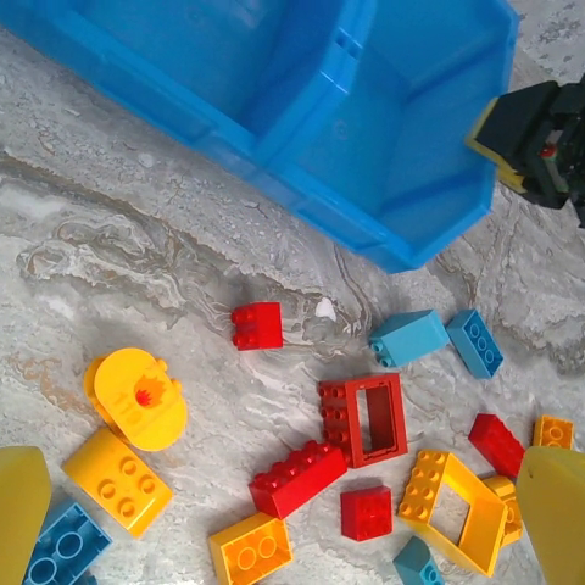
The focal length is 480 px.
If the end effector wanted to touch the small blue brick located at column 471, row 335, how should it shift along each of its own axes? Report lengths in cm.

18.2 cm right, 16.1 cm down and 32.7 cm forward

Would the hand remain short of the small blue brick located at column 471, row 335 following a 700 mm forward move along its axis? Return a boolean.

false

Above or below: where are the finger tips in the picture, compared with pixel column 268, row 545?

above

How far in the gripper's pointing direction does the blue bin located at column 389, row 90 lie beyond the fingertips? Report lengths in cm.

43.2 cm

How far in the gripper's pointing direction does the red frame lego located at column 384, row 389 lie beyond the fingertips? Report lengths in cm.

24.4 cm

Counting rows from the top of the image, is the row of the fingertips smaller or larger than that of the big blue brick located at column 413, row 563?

smaller

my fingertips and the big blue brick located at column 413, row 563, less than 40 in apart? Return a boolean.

true

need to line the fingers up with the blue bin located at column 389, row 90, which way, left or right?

right

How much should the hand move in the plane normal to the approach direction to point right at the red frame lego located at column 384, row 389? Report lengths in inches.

3.3 in right and 6.4 in down

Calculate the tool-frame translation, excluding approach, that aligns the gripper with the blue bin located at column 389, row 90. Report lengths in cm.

10.4 cm right and 5.0 cm up

